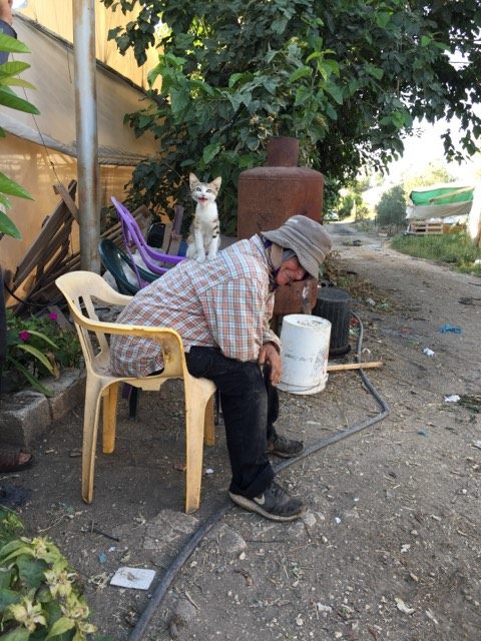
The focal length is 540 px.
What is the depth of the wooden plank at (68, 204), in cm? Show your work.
Opposite edges: (53, 185), (78, 221)
Real span ≈ 35.1 cm
Span in the image = √((78 - 53)² + (221 - 185)²) = 44 px
Distance = focal length × real span / span in the image = 540 × 35.1 / 44 = 430.8 cm
